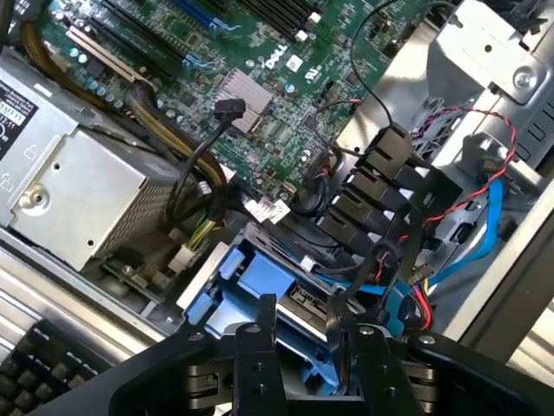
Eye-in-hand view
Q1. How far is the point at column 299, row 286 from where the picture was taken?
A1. 204 mm

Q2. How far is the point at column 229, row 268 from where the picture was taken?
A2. 189 mm

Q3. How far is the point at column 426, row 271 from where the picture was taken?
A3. 166 mm

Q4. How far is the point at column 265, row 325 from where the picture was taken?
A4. 112 mm

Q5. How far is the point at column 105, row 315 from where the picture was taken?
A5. 357 mm

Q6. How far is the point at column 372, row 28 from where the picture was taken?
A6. 328 mm

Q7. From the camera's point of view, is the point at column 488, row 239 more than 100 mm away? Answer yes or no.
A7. yes

